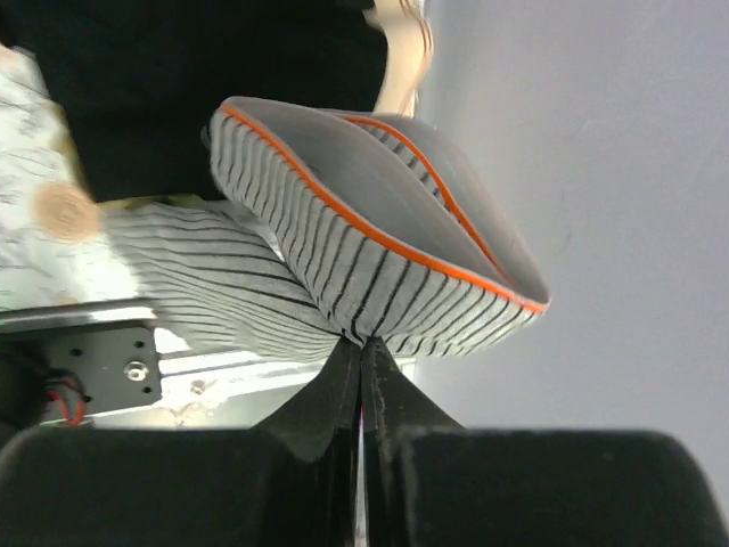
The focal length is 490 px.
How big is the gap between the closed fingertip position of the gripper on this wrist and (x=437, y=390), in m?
0.294

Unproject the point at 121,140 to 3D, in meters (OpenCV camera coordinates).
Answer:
(-0.124, -0.068, 0.251)

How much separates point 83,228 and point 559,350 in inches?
11.81

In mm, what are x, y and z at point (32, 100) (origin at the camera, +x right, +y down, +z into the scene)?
(-187, -97, 276)

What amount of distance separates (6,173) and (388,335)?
0.272 m

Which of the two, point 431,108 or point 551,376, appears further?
point 431,108

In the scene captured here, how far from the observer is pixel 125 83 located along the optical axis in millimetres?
235

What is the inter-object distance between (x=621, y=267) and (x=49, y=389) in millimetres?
361

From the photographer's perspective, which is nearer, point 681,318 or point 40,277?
point 681,318

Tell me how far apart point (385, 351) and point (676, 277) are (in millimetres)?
152

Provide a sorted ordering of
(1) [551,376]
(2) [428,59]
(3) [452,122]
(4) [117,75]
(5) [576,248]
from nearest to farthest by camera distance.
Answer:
(4) [117,75]
(5) [576,248]
(1) [551,376]
(2) [428,59]
(3) [452,122]

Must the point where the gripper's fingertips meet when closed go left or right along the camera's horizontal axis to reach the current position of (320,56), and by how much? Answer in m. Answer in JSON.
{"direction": "left", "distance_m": 0.024}

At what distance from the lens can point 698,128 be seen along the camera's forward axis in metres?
0.188

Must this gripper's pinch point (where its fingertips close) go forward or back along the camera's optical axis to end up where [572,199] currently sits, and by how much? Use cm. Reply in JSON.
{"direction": "forward", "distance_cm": 10.4}

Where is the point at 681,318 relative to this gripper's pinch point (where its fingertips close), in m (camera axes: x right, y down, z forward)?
(0.134, -0.001, 0.056)

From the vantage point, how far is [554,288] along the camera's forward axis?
27.4 centimetres

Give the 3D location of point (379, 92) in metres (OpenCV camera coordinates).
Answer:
(0.009, -0.112, 0.306)

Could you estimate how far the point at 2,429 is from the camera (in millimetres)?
244

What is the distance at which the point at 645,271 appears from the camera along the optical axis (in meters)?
0.218

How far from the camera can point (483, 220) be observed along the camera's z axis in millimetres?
152

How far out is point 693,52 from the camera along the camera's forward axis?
18.6 centimetres

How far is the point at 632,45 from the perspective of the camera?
0.210 meters

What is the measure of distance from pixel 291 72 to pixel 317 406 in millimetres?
235

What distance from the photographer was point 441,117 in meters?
0.361

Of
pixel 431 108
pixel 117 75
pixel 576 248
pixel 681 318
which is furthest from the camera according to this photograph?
pixel 431 108

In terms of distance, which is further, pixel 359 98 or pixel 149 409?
pixel 149 409

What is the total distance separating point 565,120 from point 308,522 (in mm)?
253
